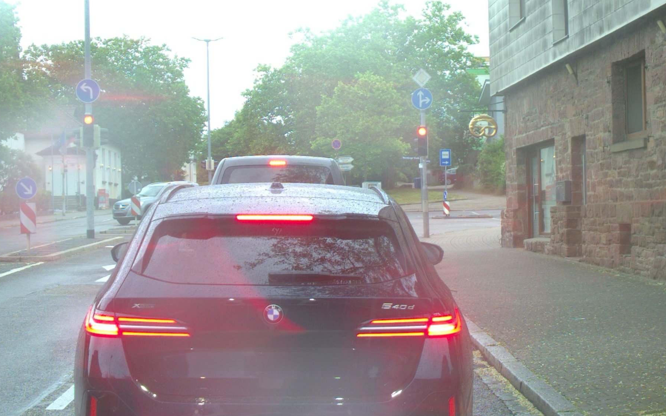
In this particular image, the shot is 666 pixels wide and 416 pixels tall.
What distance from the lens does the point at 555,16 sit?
22.1m

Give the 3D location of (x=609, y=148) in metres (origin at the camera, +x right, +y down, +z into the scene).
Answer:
(4.31, -0.92, 19.85)

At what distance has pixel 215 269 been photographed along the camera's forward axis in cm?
535

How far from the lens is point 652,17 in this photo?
54.6ft

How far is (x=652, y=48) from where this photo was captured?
17.5 m

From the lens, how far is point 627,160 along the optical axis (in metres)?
18.8

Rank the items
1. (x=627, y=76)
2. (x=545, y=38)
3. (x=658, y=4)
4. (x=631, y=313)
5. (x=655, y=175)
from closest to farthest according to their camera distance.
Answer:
(x=631, y=313) < (x=658, y=4) < (x=655, y=175) < (x=627, y=76) < (x=545, y=38)

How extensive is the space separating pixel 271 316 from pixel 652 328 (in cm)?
766

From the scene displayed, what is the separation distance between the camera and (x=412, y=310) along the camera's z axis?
5407 mm

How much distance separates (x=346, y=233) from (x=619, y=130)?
14459 millimetres

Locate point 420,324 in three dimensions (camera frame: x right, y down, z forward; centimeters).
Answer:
(36, 48, 530)

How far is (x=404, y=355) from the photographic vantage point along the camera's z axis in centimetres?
534

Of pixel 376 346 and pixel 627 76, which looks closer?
pixel 376 346

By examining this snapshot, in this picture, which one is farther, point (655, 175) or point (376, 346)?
point (655, 175)

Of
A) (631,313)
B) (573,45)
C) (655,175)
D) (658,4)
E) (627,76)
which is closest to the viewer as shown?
(631,313)

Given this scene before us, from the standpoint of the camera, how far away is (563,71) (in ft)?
74.7

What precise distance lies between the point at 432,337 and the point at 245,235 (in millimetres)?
892

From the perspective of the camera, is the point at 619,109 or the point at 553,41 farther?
the point at 553,41

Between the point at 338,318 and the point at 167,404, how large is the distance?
31.4 inches

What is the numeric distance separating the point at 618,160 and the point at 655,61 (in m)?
1.91

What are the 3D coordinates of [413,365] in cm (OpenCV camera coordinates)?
(34, 66, 536)

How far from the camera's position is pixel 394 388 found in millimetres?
5323

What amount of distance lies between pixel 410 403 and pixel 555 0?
1774cm
